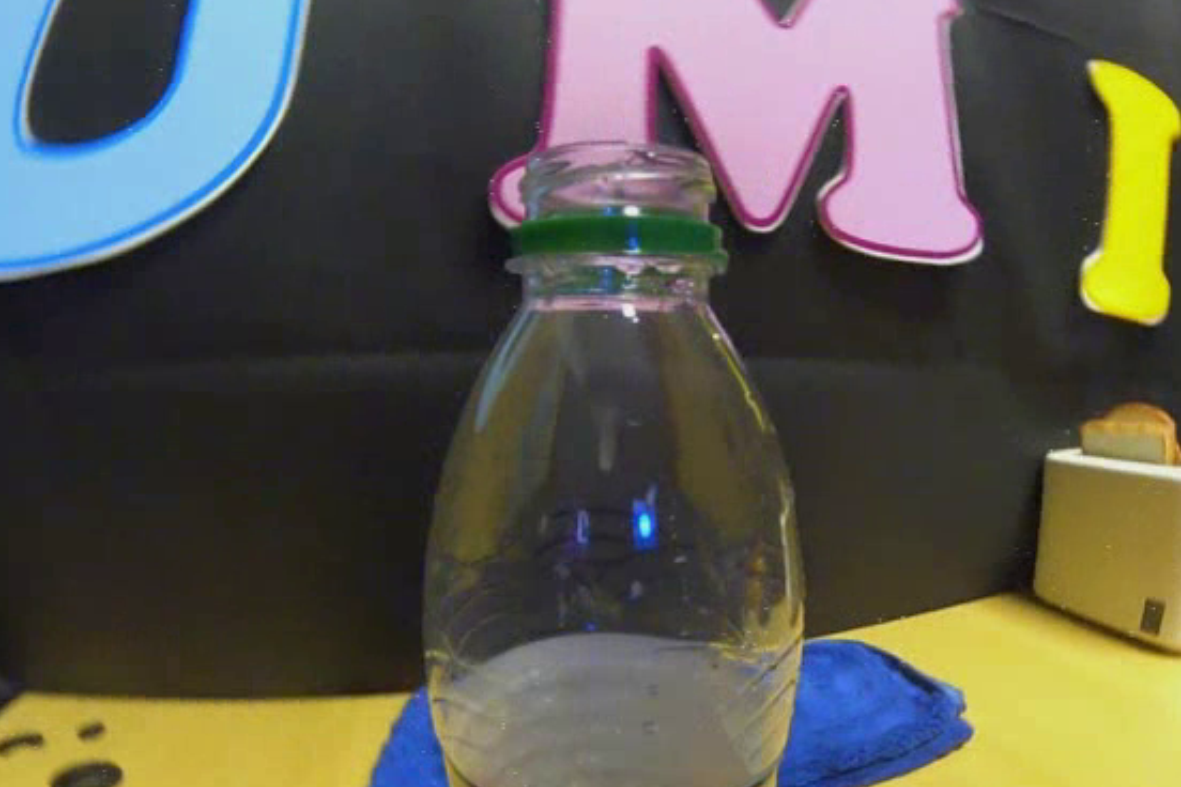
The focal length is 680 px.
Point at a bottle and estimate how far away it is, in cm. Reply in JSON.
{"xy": [615, 537], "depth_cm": 8.6}
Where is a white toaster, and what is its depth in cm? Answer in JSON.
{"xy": [1147, 527], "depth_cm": 41.8}
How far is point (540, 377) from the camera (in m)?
0.091
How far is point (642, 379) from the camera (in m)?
0.089
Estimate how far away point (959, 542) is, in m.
0.517
